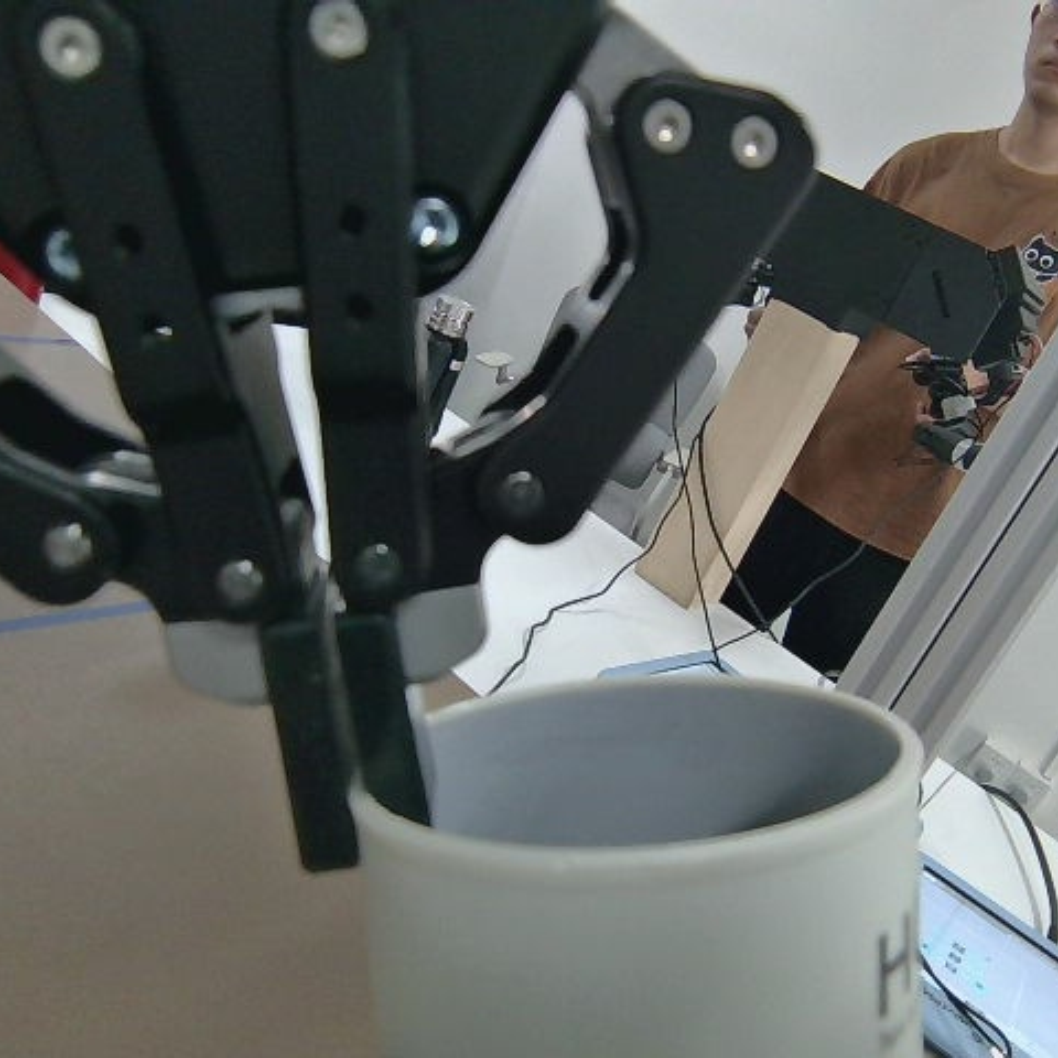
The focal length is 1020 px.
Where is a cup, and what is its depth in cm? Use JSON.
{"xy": [657, 884], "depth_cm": 11.9}
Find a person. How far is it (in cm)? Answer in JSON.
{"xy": [882, 457], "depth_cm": 156.0}
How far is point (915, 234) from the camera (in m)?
1.131
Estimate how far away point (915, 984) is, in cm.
14.6
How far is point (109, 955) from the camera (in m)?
0.425
